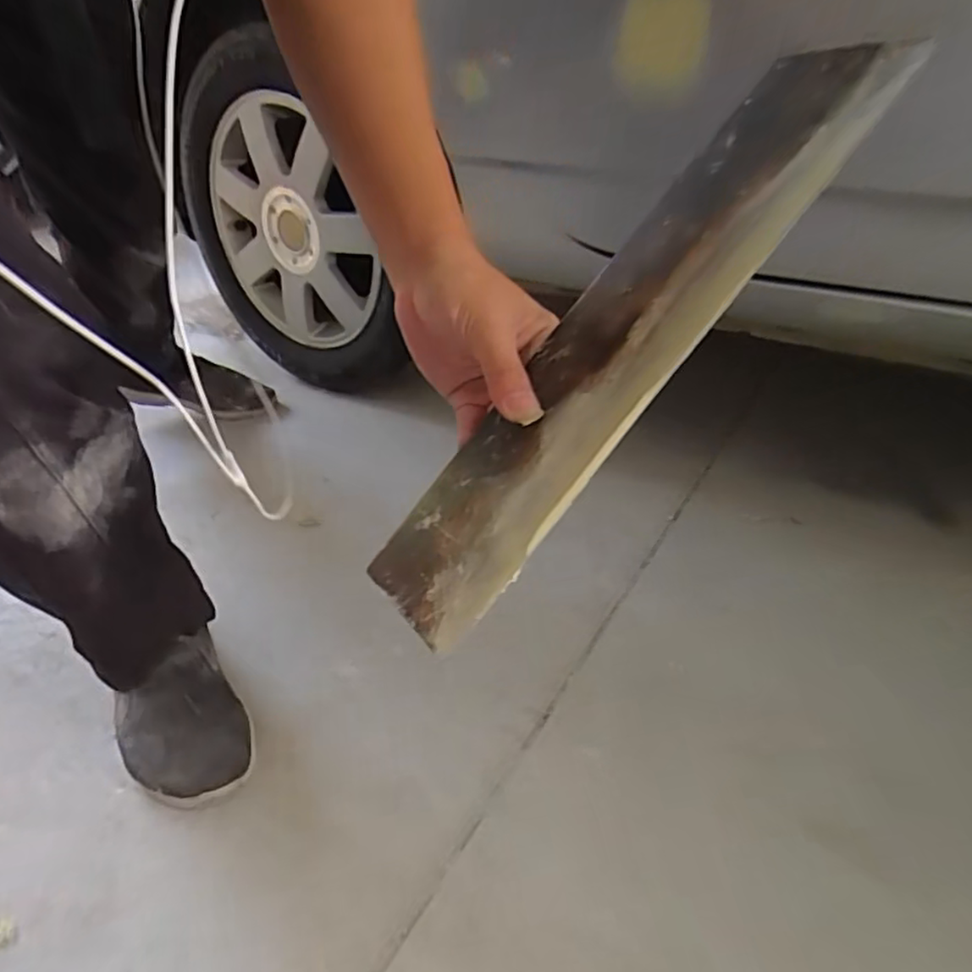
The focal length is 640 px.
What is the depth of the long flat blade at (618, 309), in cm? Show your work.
Opposite edges: (864, 44), (406, 622)
Actual size ≈ 37.2 cm
Apparent size = √((864 − 406)² + (622 − 44)²) = 737 px
Distance = focal length × actual size / apparent size = 640 × 37.2 / 737 = 32.3 cm
